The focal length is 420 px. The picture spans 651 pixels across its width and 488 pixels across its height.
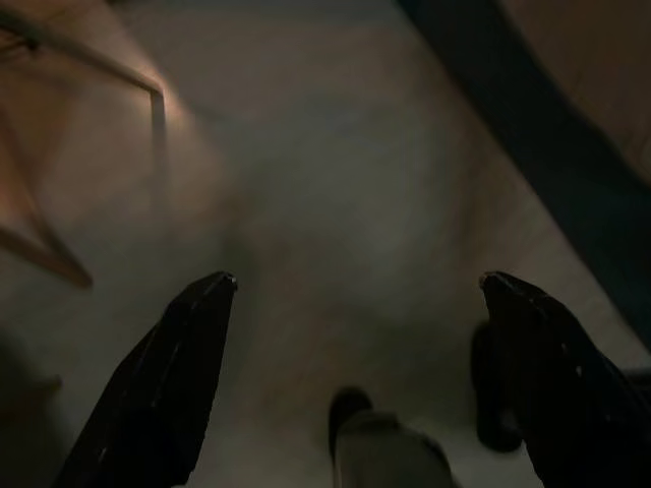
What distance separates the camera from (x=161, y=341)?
0.240 ft

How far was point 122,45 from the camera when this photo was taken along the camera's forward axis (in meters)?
0.775

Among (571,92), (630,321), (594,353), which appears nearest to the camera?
(594,353)

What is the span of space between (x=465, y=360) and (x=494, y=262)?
0.546 ft

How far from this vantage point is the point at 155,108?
0.744 metres

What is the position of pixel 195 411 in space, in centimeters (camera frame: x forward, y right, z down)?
(7.8, -2.5, 3.2)

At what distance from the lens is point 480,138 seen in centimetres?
75.8

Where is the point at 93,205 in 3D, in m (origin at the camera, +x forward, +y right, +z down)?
(0.708, -0.410, -0.065)

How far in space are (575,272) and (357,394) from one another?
40.0cm

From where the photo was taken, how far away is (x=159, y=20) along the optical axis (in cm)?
78.8

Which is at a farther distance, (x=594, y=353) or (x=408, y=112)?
(x=408, y=112)

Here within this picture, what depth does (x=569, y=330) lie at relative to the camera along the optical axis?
7.7 cm

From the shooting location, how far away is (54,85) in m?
0.764

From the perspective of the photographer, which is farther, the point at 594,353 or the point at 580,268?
the point at 580,268

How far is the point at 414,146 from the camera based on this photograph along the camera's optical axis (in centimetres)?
76.7

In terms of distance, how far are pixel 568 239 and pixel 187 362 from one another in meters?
0.728

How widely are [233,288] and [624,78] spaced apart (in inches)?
18.05

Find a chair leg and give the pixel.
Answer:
[112,71]
